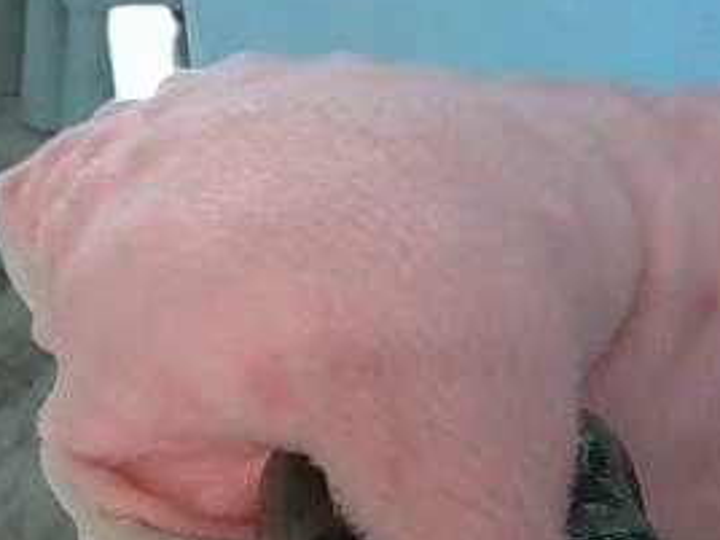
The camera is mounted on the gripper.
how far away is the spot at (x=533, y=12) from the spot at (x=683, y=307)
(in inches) approx. 11.8 inches
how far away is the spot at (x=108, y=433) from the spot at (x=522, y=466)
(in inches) approx. 2.1 inches
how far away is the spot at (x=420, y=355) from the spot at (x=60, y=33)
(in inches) approx. 55.7 inches
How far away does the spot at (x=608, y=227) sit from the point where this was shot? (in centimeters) approx. 11.1 centimeters
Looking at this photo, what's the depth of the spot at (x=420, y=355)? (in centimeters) approx. 7.1 centimeters
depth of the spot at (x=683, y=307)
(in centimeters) approx. 11.5 centimeters
